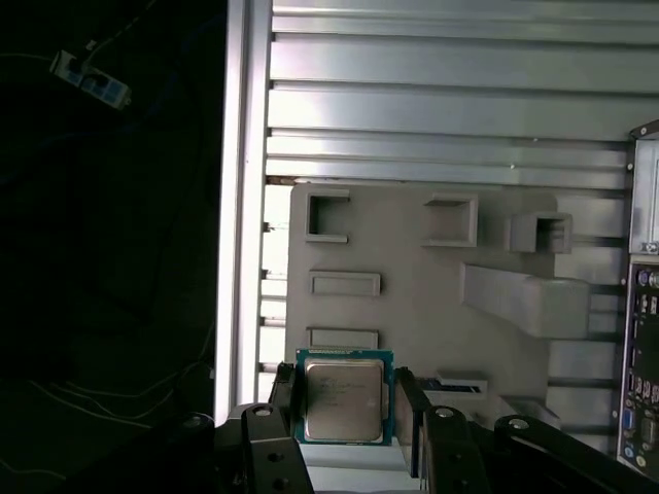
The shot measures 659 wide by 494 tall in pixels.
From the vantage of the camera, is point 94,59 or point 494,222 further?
point 94,59

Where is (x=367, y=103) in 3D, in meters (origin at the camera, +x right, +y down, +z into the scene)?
(0.033, -0.126, 0.339)

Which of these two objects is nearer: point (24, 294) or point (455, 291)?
point (455, 291)

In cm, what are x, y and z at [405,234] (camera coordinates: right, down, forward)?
(6.3, -1.7, 33.3)

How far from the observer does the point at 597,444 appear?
339mm

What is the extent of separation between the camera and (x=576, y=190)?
33.5 cm

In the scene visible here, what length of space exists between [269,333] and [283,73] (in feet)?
0.721

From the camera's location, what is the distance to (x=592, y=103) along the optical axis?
33.1 centimetres

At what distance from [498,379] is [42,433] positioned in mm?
1434

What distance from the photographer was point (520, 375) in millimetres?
334

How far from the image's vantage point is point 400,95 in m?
0.338

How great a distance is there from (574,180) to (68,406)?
4.721 feet

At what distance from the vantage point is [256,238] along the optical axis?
1.132 ft

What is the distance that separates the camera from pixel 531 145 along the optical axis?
1.101 ft

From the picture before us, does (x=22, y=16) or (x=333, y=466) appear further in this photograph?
(x=22, y=16)

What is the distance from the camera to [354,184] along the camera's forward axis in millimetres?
337

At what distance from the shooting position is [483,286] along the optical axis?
28.5 centimetres

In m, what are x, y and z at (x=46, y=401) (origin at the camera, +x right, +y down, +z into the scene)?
(-0.859, 0.451, 1.235)

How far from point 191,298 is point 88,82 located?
2.297 ft

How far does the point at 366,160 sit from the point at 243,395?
0.740 feet

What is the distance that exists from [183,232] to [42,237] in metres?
0.427
